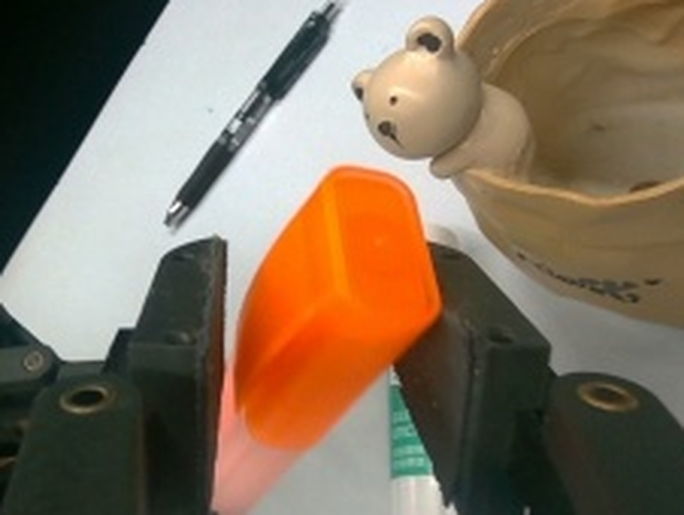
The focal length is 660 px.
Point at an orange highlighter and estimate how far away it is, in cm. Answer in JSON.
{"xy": [340, 307], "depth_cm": 7.9}
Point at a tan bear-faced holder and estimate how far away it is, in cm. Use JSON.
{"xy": [652, 43], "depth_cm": 16.9}
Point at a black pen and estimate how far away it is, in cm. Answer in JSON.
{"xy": [304, 46], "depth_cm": 34.0}
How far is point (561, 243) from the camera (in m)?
0.147
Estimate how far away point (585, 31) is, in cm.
17.0
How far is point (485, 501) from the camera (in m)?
0.078
